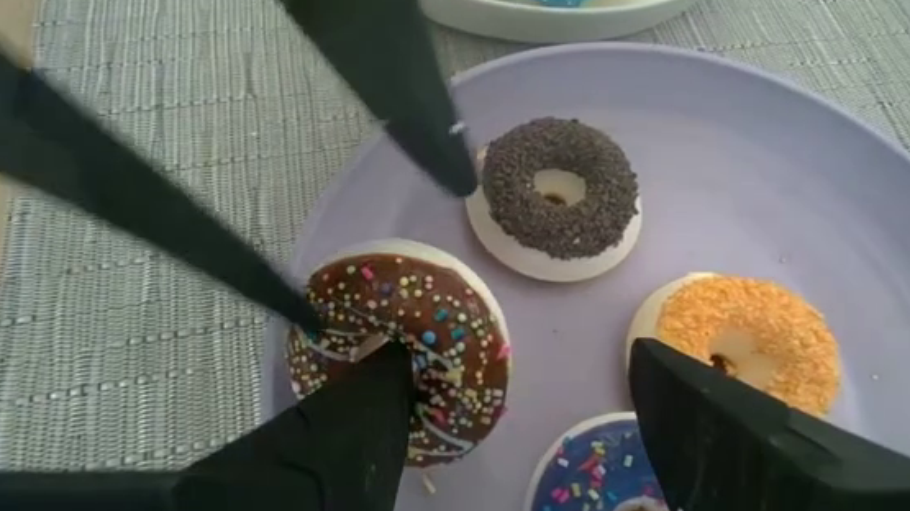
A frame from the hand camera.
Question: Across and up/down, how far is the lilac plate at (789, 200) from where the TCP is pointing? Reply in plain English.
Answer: 94 millimetres to the right and 21 millimetres up in the gripper's own frame.

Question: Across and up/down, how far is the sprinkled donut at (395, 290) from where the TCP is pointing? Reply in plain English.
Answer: 23 millimetres to the left and 20 millimetres up in the gripper's own frame.

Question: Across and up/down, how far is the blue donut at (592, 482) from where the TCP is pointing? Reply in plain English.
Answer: 17 millimetres to the right and 24 millimetres down in the gripper's own frame.

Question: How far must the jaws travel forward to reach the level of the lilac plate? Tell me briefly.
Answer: Approx. 73 millimetres.

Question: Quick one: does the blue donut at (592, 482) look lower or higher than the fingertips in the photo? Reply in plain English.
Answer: The blue donut at (592, 482) is lower in the photo.

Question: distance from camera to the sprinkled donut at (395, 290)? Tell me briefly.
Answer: 99 millimetres from the camera.

